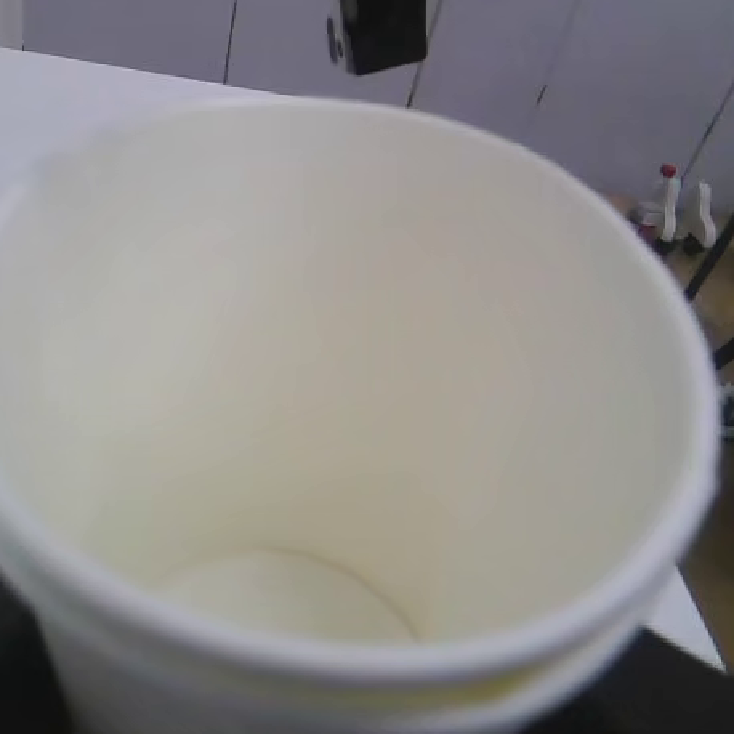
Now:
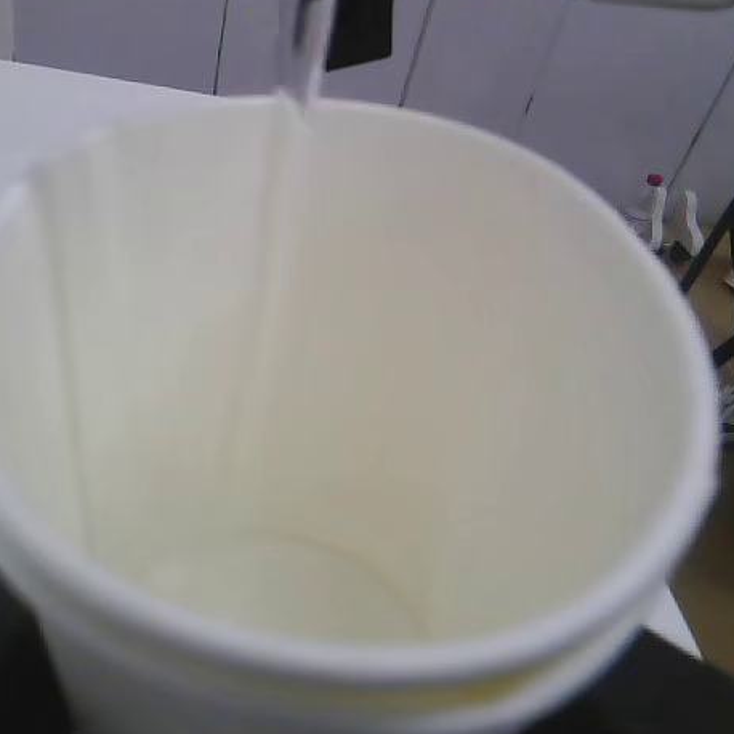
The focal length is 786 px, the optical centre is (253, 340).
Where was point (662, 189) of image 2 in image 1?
[676, 180]
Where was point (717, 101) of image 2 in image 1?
[732, 92]
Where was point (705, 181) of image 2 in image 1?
[720, 173]
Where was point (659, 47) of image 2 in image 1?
[674, 37]
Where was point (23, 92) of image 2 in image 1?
[31, 81]
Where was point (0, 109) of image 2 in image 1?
[8, 99]
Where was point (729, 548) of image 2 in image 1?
out of view
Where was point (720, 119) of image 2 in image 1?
out of view
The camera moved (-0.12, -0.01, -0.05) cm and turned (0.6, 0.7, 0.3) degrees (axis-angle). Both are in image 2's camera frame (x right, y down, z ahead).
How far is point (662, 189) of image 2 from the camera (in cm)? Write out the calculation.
In image 1: (676, 180)
Lens distortion: small
Without the rotation = (676, 180) rotated by (-0.6, -0.7, -0.3) degrees = (662, 187)
Disparity in y = 187 - 189 = -2 px, too small to triangulate
Depth by eye ≈ 159.5 cm
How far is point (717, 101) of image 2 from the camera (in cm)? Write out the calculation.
In image 1: (732, 92)
Lens distortion: small
Without the rotation = (732, 92) rotated by (-0.6, -0.7, -0.3) degrees = (716, 100)
Disparity in x = 716 - 717 = -1 px, too small to triangulate
Depth by eye ≈ 150.1 cm
